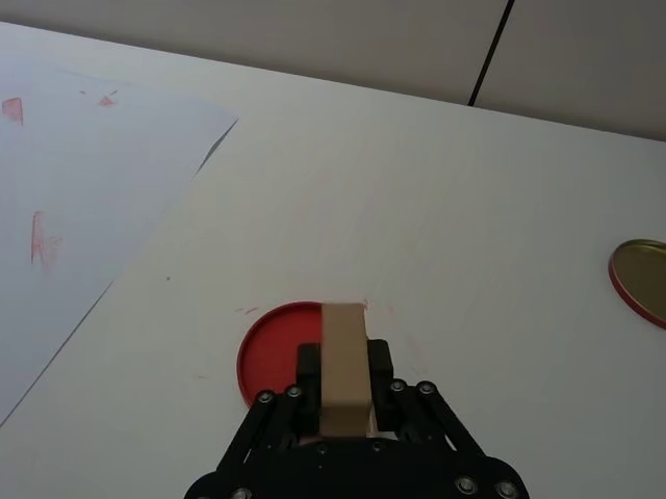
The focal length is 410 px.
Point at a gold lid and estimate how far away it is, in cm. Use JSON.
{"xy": [640, 279], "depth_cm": 24.2}
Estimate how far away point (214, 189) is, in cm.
26.6
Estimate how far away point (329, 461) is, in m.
0.110
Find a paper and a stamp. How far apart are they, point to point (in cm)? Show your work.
Paper: pixel (73, 187), depth ≈ 25.5 cm
Stamp: pixel (343, 366), depth ≈ 15.5 cm
Gap across the image ≈ 18.7 cm
Depth gap = 25.5 − 15.5 = 10.0 cm
Straight-line distance = √(gap across the image² + depth gap²) = √(18.7² + 10.0²) = 21.2 cm
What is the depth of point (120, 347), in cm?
19.8
